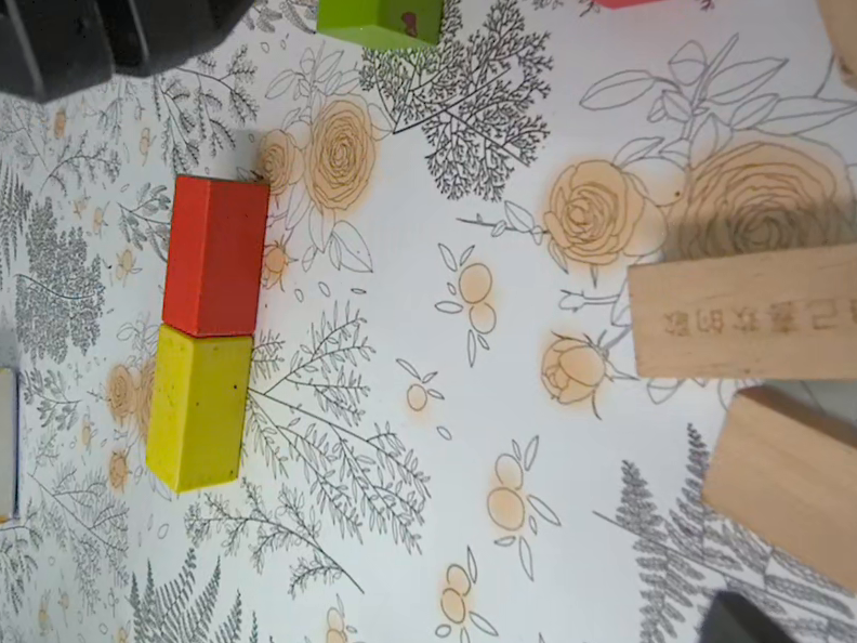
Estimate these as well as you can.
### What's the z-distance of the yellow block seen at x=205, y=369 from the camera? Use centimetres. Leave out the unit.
29.5

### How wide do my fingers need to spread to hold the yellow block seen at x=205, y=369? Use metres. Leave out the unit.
0.038

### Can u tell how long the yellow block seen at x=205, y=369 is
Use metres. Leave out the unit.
0.058

